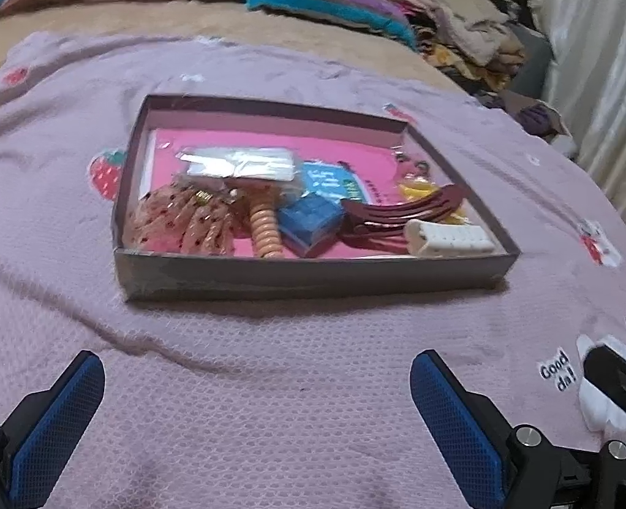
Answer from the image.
The spot at (331, 474) appears at a camera distance of 165 mm.
The estimated depth of the spot at (71, 103) from the camera is 322 mm.
The front-to-back separation from the spot at (134, 443) back to the spot at (448, 34) is 1387 mm.
Relative to the camera, the spot at (498, 82) sits at a depth of 1664 mm.
The distance separating the spot at (448, 34) and the spot at (134, 443) is roughly 1961 mm.
Relative to the camera, the spot at (384, 403) sits at a depth of 203 mm.
The direct distance between the spot at (384, 403) and the spot at (498, 82) works out to 1996 mm.
Along the camera's viewing axis, the spot at (395, 273) is 243 mm out.
